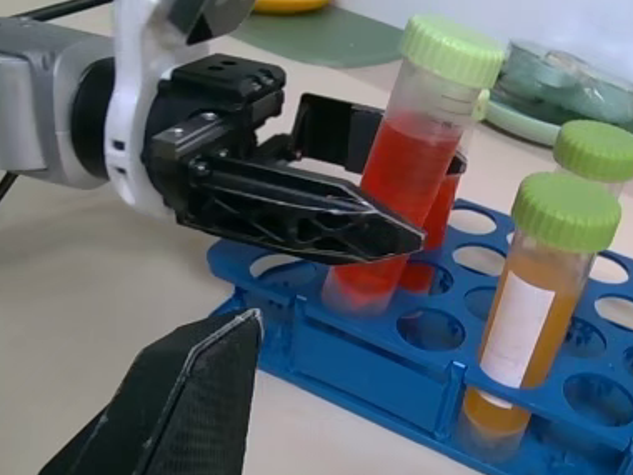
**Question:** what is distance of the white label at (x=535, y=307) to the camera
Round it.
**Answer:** About 21 cm.

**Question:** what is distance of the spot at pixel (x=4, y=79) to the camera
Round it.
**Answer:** About 25 cm.

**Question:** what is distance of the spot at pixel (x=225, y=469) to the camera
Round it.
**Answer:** About 8 cm.

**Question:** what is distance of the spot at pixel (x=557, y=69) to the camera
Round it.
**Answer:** About 53 cm.

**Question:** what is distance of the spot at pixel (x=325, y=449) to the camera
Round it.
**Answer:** About 26 cm.

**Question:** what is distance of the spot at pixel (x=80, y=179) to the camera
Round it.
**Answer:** About 27 cm.

